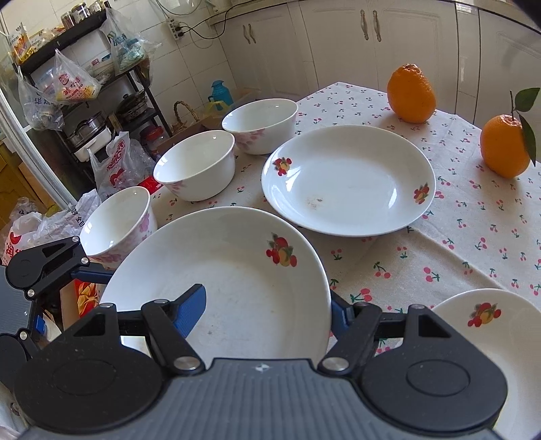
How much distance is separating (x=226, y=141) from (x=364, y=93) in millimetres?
305

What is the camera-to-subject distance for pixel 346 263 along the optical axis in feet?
0.687

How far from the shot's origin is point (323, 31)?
2.860 feet

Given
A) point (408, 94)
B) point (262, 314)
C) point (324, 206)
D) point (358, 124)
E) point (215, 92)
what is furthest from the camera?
point (215, 92)

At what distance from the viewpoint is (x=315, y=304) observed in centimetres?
12.3

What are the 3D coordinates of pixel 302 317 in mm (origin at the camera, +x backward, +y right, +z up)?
(-129, 22, -46)

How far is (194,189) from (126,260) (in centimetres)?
13.4

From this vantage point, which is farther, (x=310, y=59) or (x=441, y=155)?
(x=310, y=59)

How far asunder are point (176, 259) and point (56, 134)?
4.861 ft

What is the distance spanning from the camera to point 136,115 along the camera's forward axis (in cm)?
127.2

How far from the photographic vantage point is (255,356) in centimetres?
13.3

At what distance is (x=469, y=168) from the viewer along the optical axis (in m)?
0.234

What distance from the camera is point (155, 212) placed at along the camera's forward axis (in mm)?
333

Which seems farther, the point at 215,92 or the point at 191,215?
the point at 215,92

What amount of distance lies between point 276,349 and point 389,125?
35.5 centimetres

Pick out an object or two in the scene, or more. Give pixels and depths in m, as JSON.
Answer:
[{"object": "cherry-print tablecloth", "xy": [473, 244], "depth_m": 0.179}, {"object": "held plate", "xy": [233, 281], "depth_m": 0.167}]

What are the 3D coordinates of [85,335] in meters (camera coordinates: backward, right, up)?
(-0.066, -0.061, -0.035)

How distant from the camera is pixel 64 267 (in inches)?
6.63
